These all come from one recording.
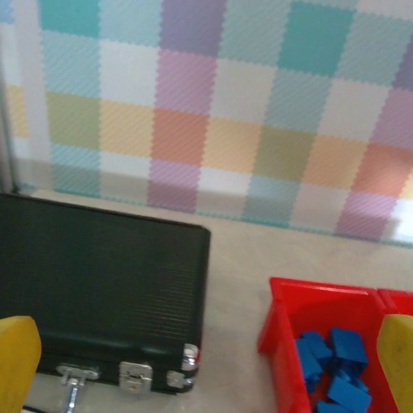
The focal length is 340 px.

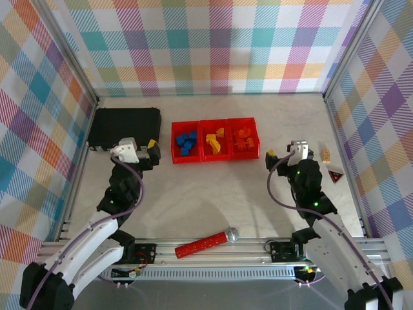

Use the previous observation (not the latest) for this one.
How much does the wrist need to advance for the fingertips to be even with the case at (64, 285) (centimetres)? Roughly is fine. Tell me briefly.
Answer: That'd be 19 cm.
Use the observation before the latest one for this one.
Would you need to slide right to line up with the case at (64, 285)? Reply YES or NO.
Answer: NO.
